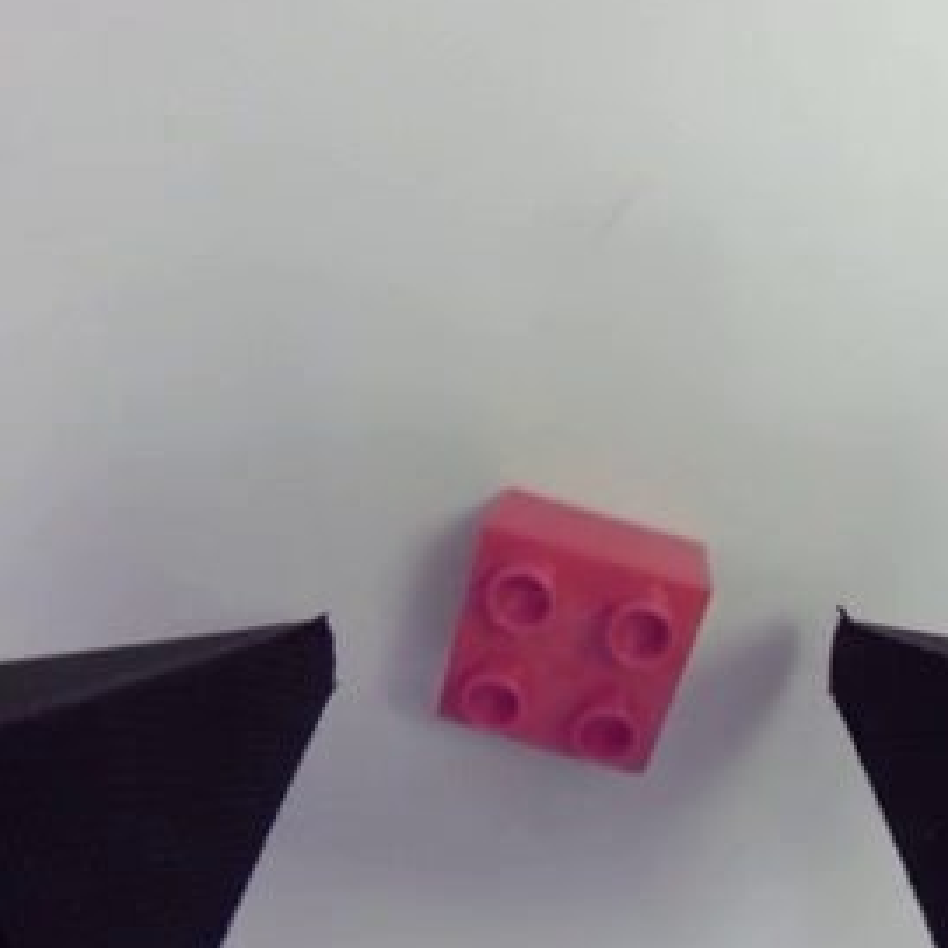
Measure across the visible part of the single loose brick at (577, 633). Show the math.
Actual size ≈ 3.1 cm
Endpoints: (463, 599), (684, 665)
Size in pixels = √((684 − 463)² + (665 − 599)²) = 231 px
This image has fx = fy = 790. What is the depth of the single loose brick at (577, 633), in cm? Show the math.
Distance = focal length × actual size / size in pixels = 790 × 3.1 / 231 = 10.6 cm
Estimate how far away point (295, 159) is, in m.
0.115
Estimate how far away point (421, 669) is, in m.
0.129
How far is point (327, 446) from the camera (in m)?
0.123
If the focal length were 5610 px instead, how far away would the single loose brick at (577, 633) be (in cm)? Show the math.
Distance = focal length × actual size / size in pixels = 5610 × 3.1 / 231 = 75.3 cm
